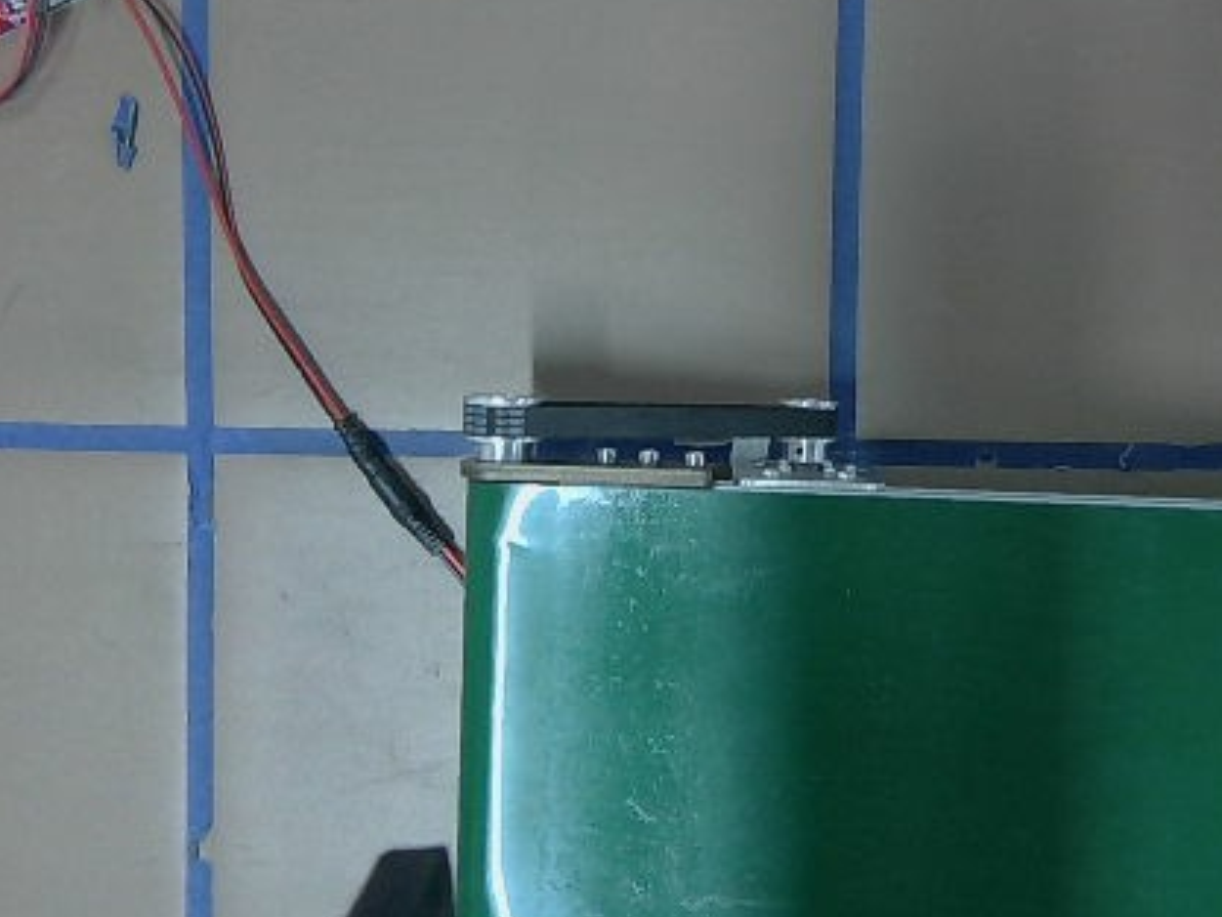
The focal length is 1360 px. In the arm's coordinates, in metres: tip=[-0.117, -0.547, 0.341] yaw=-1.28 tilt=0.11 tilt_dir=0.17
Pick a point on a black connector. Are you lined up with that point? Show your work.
Black connector: pixel (388, 479)
Spot straight below the gripper: (789, 559)
Offset right in the picture ≈ -0.145 m
Offset up in the picture ≈ 0.024 m
Picture right, in the arm's axes = (cos(yaw), sin(yaw)) = (cos(-1.28), sin(-1.28)) = (0.287, -0.958)
Picture up, in the arm's axes = (-sin(yaw), cos(yaw)) = (0.958, 0.287)
Move = offset right · picture right + offset up · picture up = -0.145 · (0.287, -0.958) + 0.024 · (0.958, 0.287) = (-0.019, 0.146) m
Goal = tip + move = (-0.117, -0.547) + (-0.019, 0.146) = (-0.136, -0.401) m
Distance to move = √((-0.019)² + 0.146²) = 0.147 m
Lined up (within 0.02 m)? 0.147 ≥ 0.02, so no
